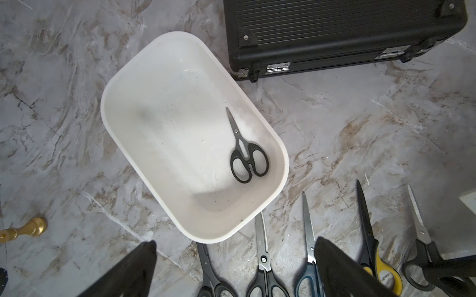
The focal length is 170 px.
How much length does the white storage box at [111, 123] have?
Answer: approx. 24.9 centimetres
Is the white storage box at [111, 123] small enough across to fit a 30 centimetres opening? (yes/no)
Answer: yes
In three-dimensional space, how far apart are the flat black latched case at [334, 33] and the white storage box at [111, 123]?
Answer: approx. 30.7 centimetres
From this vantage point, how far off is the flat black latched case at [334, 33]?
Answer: approx. 21.0 centimetres
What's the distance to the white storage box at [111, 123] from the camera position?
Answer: approx. 21.9 centimetres
